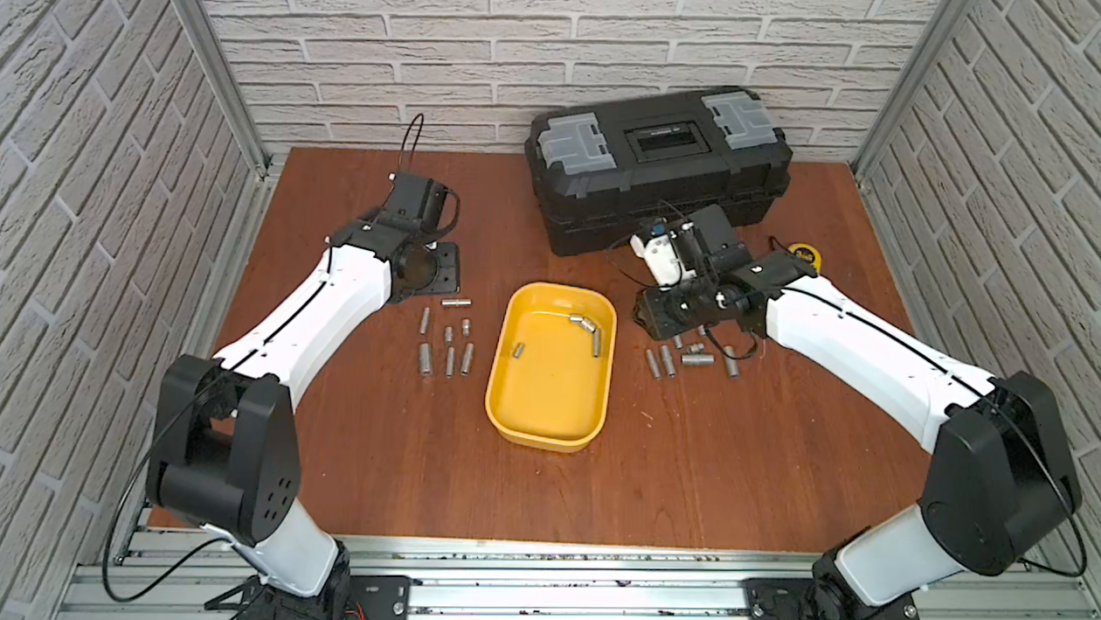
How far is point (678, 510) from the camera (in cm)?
83.7
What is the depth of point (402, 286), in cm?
64.1
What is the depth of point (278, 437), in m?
0.455
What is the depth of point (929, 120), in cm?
107.6
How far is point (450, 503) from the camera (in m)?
0.841
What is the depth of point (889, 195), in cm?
119.4
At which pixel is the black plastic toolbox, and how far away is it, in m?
(602, 175), 0.974 m
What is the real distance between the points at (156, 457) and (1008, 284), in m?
1.043
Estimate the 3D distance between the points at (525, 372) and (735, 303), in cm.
42.1
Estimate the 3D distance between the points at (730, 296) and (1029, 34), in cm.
62.9
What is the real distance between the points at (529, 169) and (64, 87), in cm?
65.7
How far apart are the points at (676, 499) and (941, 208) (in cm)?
65.4
